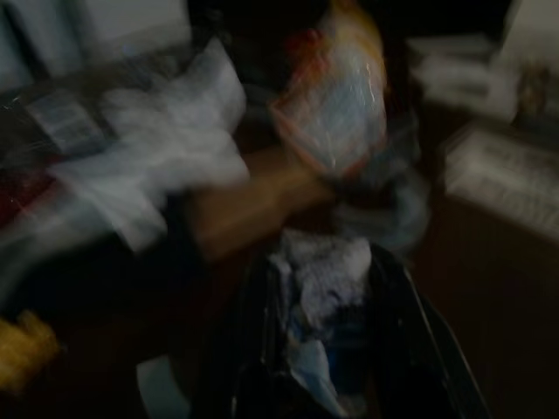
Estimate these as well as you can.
Depth-wise, of pixel (x=305, y=267) and pixel (x=432, y=72), the nearer is pixel (x=305, y=267).
Depth-wise, of pixel (x=316, y=262) and pixel (x=442, y=344), the nearer is pixel (x=442, y=344).
Depth-wise, of pixel (x=242, y=350) and pixel (x=465, y=75), the nearer is pixel (x=242, y=350).
